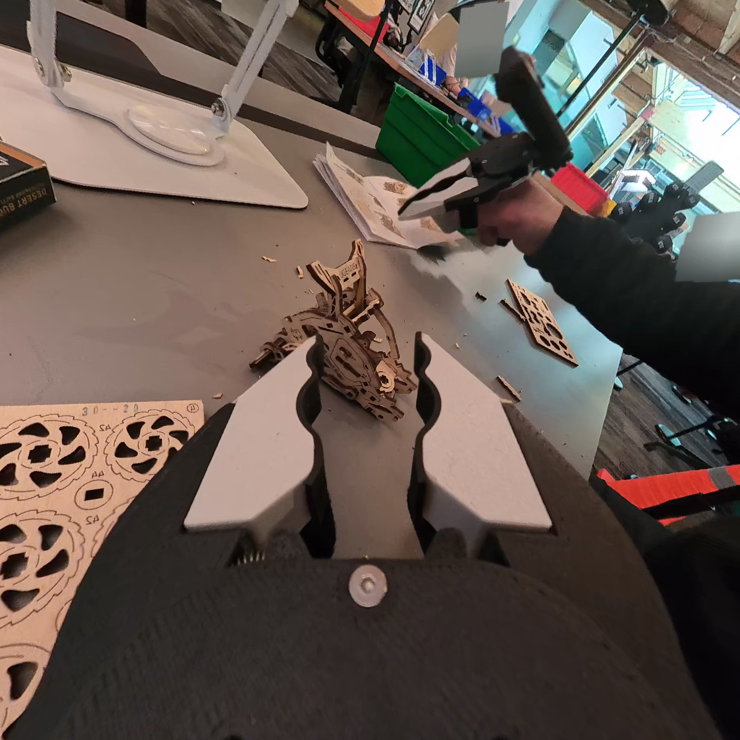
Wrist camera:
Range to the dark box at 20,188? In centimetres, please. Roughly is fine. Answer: 16 centimeters.
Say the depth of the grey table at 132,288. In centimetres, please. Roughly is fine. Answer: 18 centimeters.
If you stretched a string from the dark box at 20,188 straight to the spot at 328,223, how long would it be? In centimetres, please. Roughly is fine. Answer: 24 centimeters.
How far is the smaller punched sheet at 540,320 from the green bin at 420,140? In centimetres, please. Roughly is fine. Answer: 38 centimeters.
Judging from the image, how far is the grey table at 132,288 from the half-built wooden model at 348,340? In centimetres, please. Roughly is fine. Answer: 13 centimeters.
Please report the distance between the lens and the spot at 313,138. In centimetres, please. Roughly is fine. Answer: 48 centimeters.
